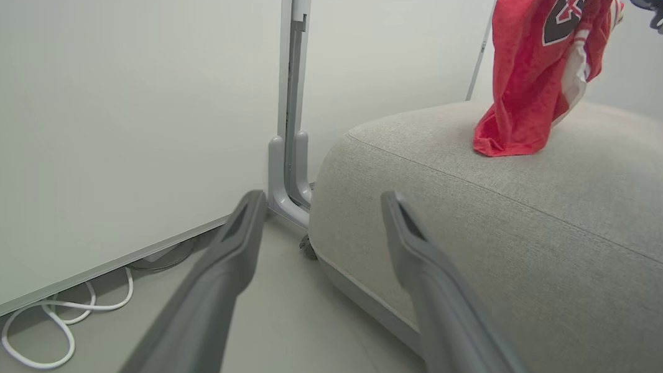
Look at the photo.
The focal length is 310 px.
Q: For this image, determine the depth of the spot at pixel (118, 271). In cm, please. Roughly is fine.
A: about 60 cm
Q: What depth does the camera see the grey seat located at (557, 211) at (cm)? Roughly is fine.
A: about 30 cm
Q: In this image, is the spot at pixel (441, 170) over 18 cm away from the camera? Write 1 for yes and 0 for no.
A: 1
